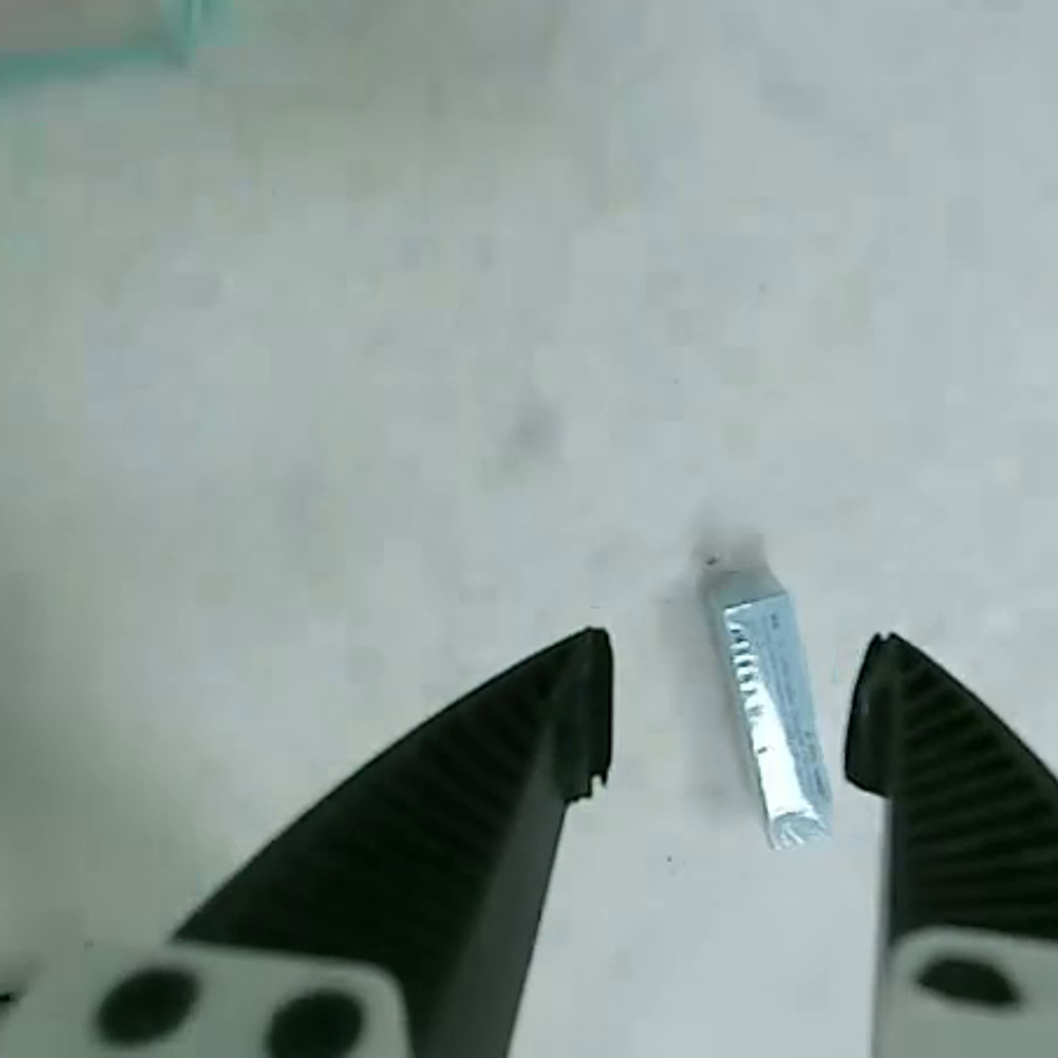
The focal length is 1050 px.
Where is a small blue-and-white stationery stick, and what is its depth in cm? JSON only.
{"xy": [771, 710], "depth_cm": 23.9}
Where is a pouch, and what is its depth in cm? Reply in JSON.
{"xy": [40, 17], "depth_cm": 20.6}
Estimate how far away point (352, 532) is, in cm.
23.1
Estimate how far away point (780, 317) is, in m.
0.235
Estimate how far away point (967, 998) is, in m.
0.075
